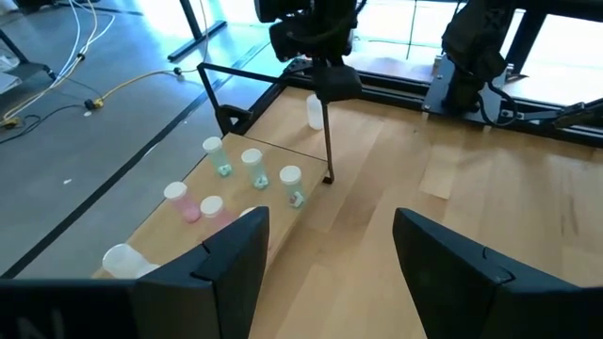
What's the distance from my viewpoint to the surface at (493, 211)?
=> about 0.432 m
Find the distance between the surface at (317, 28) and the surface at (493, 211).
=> about 0.353 m
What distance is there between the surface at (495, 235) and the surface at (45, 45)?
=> about 4.275 m
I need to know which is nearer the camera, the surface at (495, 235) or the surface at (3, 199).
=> the surface at (495, 235)
